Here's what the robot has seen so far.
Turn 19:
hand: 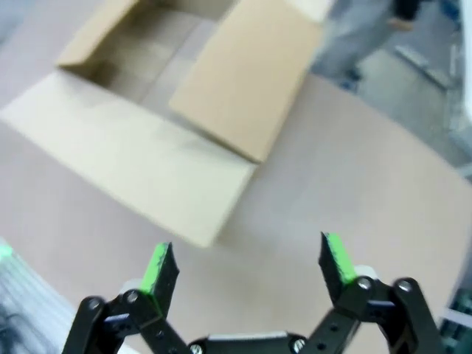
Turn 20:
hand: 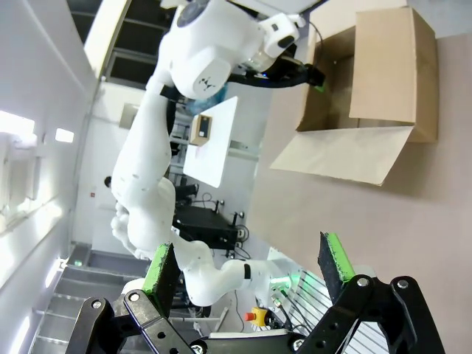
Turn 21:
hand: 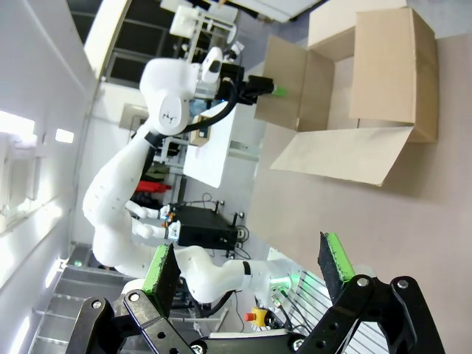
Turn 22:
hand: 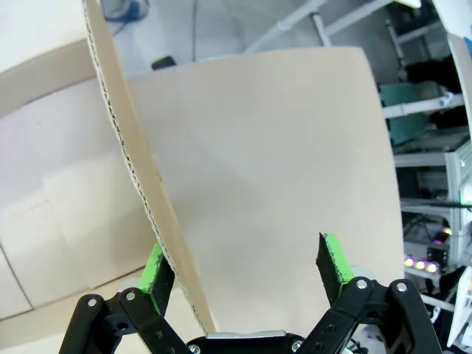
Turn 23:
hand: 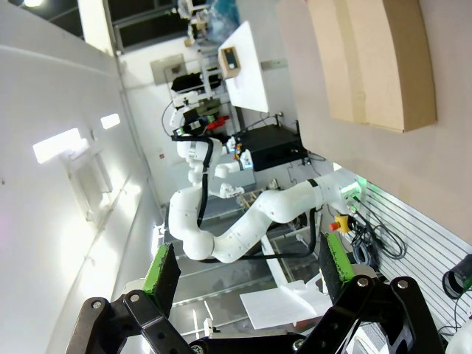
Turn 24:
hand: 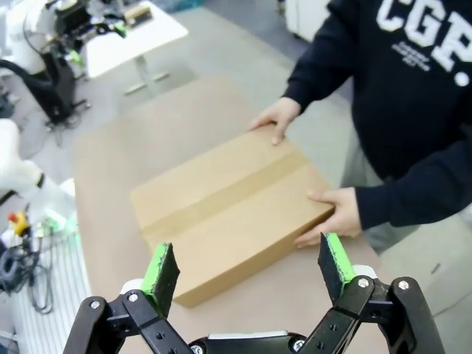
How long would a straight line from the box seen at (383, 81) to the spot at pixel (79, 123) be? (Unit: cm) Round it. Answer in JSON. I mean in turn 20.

{"estimate_cm": 571}

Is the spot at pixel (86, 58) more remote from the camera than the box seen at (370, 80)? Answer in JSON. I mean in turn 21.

{"estimate": true}

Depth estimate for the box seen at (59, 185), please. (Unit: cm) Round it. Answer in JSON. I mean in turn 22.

{"estimate_cm": 27}

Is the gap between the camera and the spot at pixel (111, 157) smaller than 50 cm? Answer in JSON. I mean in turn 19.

{"estimate": true}

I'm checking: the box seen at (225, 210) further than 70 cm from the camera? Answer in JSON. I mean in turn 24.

{"estimate": false}

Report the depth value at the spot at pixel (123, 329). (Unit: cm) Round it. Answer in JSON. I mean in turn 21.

{"estimate_cm": 10}

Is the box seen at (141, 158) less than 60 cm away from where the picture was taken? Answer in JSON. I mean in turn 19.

{"estimate": true}

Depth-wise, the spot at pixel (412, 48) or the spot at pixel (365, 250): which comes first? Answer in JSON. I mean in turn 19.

{"estimate": "spot at pixel (365, 250)"}

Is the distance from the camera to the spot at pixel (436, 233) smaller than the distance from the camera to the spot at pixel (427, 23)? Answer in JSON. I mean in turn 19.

{"estimate": true}

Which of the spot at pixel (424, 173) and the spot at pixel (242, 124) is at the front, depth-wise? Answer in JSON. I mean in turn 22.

{"estimate": "spot at pixel (242, 124)"}

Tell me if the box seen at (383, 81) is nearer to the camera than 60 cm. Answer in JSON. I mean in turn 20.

{"estimate": true}

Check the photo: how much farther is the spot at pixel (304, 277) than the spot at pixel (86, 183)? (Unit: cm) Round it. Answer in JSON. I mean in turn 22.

{"estimate_cm": 13}

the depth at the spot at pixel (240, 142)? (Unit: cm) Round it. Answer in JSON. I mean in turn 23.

{"estimate_cm": 308}

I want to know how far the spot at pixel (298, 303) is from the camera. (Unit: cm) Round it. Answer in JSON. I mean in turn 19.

{"estimate_cm": 39}

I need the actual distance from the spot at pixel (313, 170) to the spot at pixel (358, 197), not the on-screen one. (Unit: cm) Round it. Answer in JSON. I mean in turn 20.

{"estimate_cm": 16}

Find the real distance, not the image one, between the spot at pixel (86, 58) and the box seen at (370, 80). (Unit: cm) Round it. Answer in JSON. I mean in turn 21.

{"estimate_cm": 517}

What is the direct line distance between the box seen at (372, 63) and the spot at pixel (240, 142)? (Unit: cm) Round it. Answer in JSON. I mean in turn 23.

{"estimate_cm": 270}

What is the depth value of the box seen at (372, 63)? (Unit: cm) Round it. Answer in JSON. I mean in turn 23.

{"estimate_cm": 40}

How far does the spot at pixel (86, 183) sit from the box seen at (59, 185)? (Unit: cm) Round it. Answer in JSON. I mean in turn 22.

{"estimate_cm": 3}

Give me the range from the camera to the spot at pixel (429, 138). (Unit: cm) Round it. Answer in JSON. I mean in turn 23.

{"estimate_cm": 43}

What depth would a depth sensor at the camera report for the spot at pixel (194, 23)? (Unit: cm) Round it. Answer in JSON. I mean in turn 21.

{"estimate_cm": 469}

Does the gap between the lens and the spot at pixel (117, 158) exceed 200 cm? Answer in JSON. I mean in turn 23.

{"estimate": true}

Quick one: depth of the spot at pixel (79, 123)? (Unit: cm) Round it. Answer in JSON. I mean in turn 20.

{"estimate_cm": 480}

